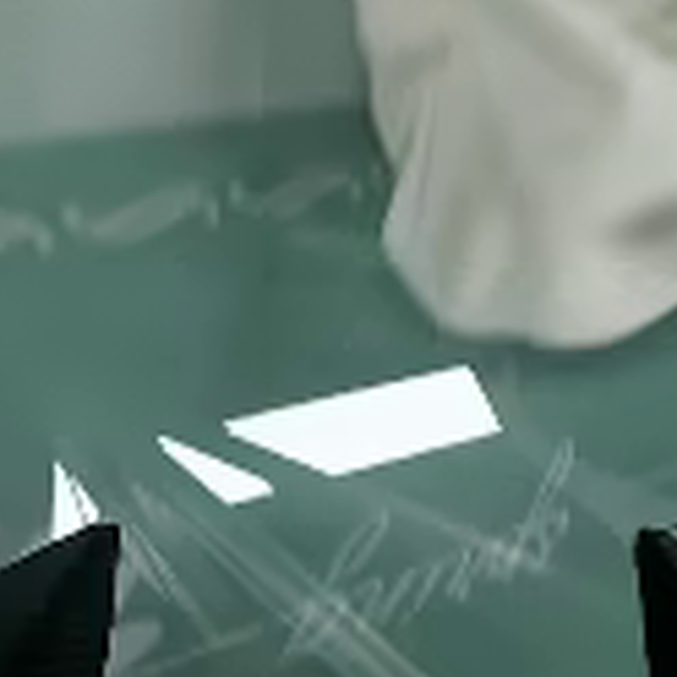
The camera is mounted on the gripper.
(1) What's the depth of the spot at (565, 592) in this frame?
Solution: 38.5 cm
(2) The spot at (335, 177) or the spot at (395, 499): which one is nearer the camera?
Solution: The spot at (335, 177)
(3) How far away does the spot at (543, 510) sit from the point where this was shot?
Solution: 36.2 cm
(4) How far from the camera would you say the spot at (188, 619) is?
Solution: 29.7 cm
(5) Work out how far the spot at (226, 40) is from the camera's viewpoint.
Solution: 25.2 cm
